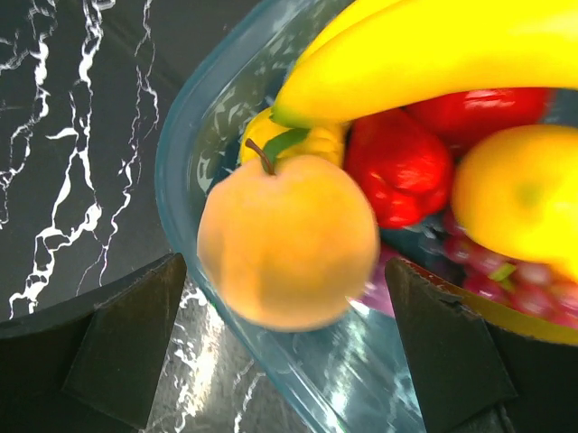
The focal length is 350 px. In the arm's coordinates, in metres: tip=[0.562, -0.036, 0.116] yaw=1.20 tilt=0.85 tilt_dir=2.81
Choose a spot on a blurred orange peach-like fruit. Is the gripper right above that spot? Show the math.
Blurred orange peach-like fruit: pixel (287, 238)
Spot straight below the gripper: (285, 265)
Error right in the picture ≈ 0.002 m
Error up in the picture ≈ 0.012 m
Picture right, in the arm's axes = (cos(yaw), sin(yaw)) = (cos(1.20), sin(1.20)) = (0.362, 0.932)
Picture up, in the arm's axes = (-sin(yaw), cos(yaw)) = (-0.932, 0.362)
Move = error right · picture right + error up · picture up = 0.002 · (0.362, 0.932) + 0.012 · (-0.932, 0.362) = (-0.010, 0.006) m
Target = tip + move = (0.562, -0.036) + (-0.010, 0.006) = (0.552, -0.030) m
Length of the move = √((-0.010)² + 0.006²) = 0.012 m
Lined up (within 0.02 m)? 0.012 < 0.02, so yes
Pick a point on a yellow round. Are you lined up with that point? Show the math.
Yellow round: pixel (519, 193)
Spot straight below the gripper: (285, 265)
Error right in the picture ≈ 0.094 m
Error up in the picture ≈ 0.031 m
Picture right, in the arm's axes = (cos(yaw), sin(yaw)) = (cos(1.20), sin(1.20)) = (0.362, 0.932)
Picture up, in the arm's axes = (-sin(yaw), cos(yaw)) = (-0.932, 0.362)
Move = error right · picture right + error up · picture up = 0.094 · (0.362, 0.932) + 0.031 · (-0.932, 0.362) = (0.005, 0.099) m
Target = tip + move = (0.562, -0.036) + (0.005, 0.099) = (0.567, 0.063) m
Length of the move = √(0.005² + 0.099²) = 0.099 m
Lined up (within 0.02 m)? 0.099 ≥ 0.02, so no
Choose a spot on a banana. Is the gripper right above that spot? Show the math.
Banana: pixel (424, 50)
Spot straight below the gripper: (285, 265)
Error right in the picture ≈ 0.047 m
Error up in the picture ≈ 0.077 m
Picture right, in the arm's axes = (cos(yaw), sin(yaw)) = (cos(1.20), sin(1.20)) = (0.362, 0.932)
Picture up, in the arm's axes = (-sin(yaw), cos(yaw)) = (-0.932, 0.362)
Move = error right · picture right + error up · picture up = 0.047 · (0.362, 0.932) + 0.077 · (-0.932, 0.362) = (-0.055, 0.072) m
Target = tip + move = (0.562, -0.036) + (-0.055, 0.072) = (0.507, 0.036) m
Length of the move = √((-0.055)² + 0.072²) = 0.091 m
Lined up (within 0.02 m)? 0.091 ≥ 0.02, so no
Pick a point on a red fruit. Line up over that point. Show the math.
Red fruit: pixel (397, 166)
Spot straight below the gripper: (285, 265)
Error right in the picture ≈ 0.053 m
Error up in the picture ≈ 0.045 m
Picture right, in the arm's axes = (cos(yaw), sin(yaw)) = (cos(1.20), sin(1.20)) = (0.362, 0.932)
Picture up, in the arm's axes = (-sin(yaw), cos(yaw)) = (-0.932, 0.362)
Move = error right · picture right + error up · picture up = 0.053 · (0.362, 0.932) + 0.045 · (-0.932, 0.362) = (-0.023, 0.066) m
Target = tip + move = (0.562, -0.036) + (-0.023, 0.066) = (0.539, 0.030) m
Length of the move = √((-0.023)² + 0.066²) = 0.070 m
Lined up already (within 0.02 m)? 0.070 ≥ 0.02, so no
